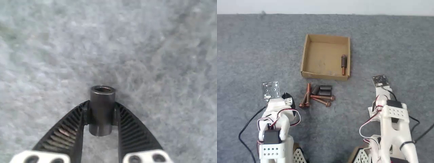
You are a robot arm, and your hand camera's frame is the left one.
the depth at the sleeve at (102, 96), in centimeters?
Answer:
From where the picture was taken, the sleeve at (102, 96) is about 10.4 cm away.
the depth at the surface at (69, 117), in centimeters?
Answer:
From where the picture was taken, the surface at (69, 117) is about 10.0 cm away.
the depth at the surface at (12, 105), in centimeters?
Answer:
From where the picture was taken, the surface at (12, 105) is about 12.0 cm away.
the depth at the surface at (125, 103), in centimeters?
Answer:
From where the picture was taken, the surface at (125, 103) is about 12.1 cm away.
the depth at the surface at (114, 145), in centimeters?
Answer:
From where the picture was taken, the surface at (114, 145) is about 13.2 cm away.
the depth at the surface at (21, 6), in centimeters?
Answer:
From where the picture was taken, the surface at (21, 6) is about 10.0 cm away.
